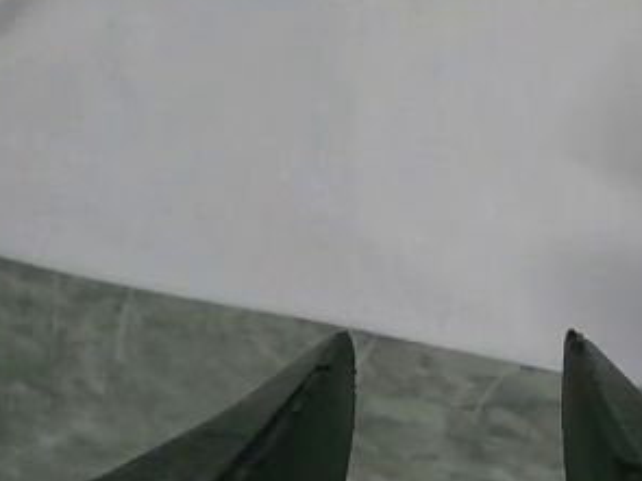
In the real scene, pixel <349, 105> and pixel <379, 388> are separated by 0.087 meters, point to point.
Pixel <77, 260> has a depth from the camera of 0.279 meters.
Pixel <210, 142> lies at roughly 0.244 meters from the camera.
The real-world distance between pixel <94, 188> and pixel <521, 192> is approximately 0.133 meters.
